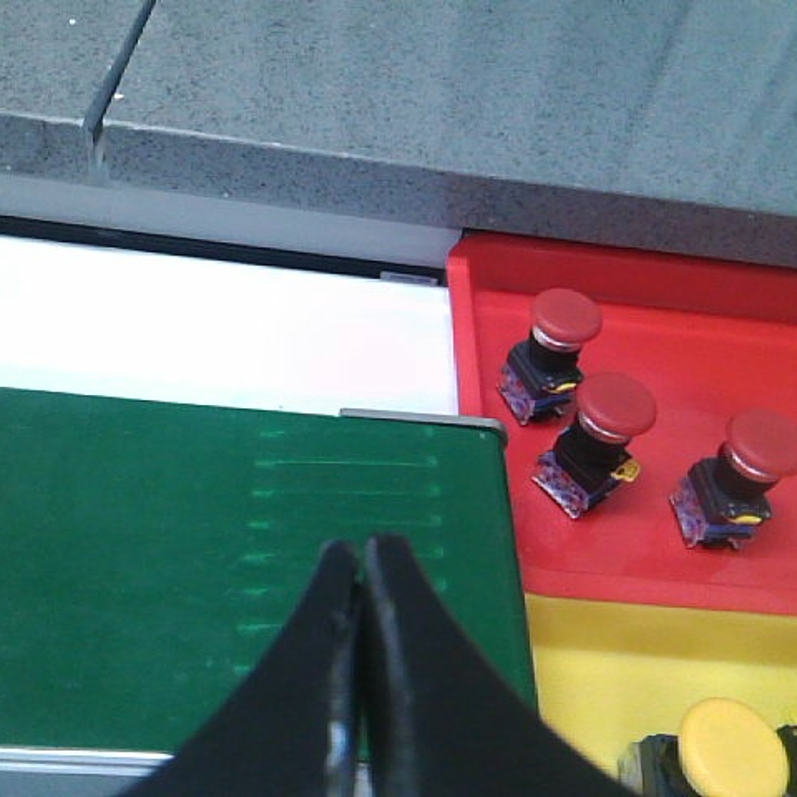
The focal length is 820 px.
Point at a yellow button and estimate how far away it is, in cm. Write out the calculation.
Pixel: (734, 756)
Opposite edges: (679, 748), (782, 748)
Size in pixels = 782 - 679 = 103 px
Actual size ~ 3.6 cm
Distance = focal length * actual size / size in pixels = 820 * 3.6 / 103 = 28.7 cm
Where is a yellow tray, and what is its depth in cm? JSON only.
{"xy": [620, 668], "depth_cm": 37.9}
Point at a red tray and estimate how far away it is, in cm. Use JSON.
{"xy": [723, 339], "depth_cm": 53.8}
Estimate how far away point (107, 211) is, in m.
0.514
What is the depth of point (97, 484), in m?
0.333
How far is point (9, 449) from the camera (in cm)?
33.7
